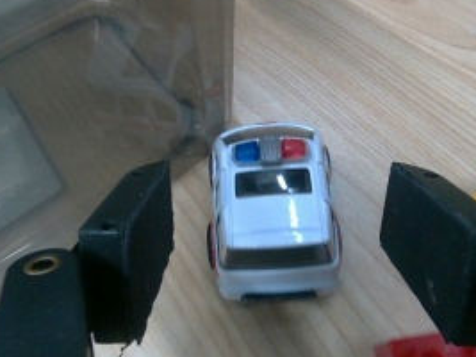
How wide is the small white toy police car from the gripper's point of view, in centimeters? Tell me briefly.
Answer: The small white toy police car: about 2.8 cm.
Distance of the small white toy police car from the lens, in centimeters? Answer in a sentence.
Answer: The depth is 9.2 cm.
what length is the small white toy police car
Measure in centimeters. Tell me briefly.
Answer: 4.6 cm, roughly.
